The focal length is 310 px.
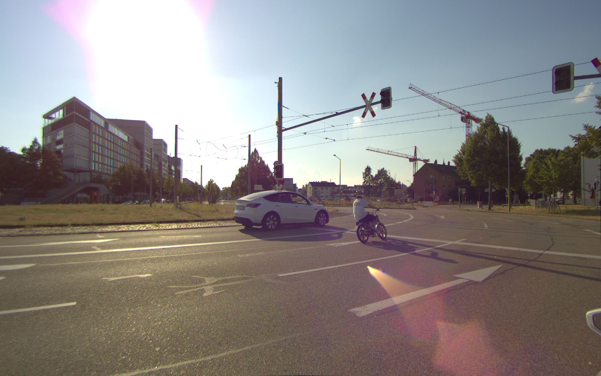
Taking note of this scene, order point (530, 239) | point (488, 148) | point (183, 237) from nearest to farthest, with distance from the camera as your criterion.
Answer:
point (183, 237) → point (530, 239) → point (488, 148)

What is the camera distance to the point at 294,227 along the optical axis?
13.1m

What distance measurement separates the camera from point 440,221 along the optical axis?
1702 centimetres

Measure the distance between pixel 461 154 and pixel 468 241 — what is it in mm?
36360

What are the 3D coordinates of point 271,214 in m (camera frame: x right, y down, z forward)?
(-1.29, 0.96, 12.63)

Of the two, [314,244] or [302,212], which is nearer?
[314,244]

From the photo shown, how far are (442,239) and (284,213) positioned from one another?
20.1 ft

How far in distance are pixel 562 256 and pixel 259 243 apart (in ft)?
25.5

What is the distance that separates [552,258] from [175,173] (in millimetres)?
32274

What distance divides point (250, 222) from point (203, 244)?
3.45 m

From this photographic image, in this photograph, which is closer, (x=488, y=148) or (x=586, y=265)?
(x=586, y=265)

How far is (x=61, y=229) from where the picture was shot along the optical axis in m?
11.2

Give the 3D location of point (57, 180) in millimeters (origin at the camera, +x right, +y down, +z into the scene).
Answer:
(-48322, -1750, 60672)

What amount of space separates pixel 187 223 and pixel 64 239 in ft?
15.5

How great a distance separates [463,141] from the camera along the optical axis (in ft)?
138

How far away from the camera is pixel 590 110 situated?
22.2 m

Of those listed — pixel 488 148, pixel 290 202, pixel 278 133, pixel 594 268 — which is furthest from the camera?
pixel 488 148

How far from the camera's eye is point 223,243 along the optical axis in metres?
8.85

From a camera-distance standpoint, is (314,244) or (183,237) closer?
(314,244)

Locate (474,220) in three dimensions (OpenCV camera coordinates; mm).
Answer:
(10355, 1722, 18590)

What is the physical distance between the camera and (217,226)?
1320cm

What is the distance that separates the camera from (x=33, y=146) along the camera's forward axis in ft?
193

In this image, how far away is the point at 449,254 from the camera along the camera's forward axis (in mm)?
7700
